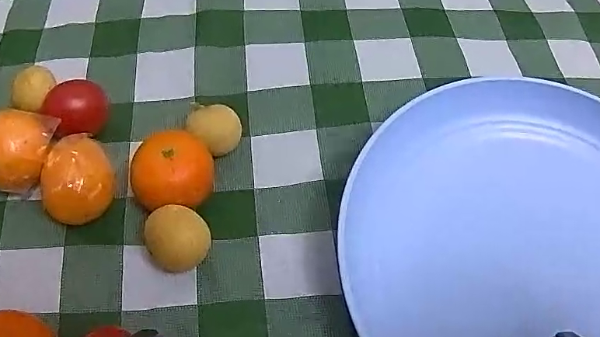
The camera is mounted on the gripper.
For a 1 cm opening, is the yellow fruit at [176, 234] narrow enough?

No.

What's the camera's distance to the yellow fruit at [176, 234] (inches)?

Around 8.9 in.

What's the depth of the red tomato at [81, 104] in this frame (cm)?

Around 25.2 cm.

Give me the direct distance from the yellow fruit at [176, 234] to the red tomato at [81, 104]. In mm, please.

Around 88 mm.

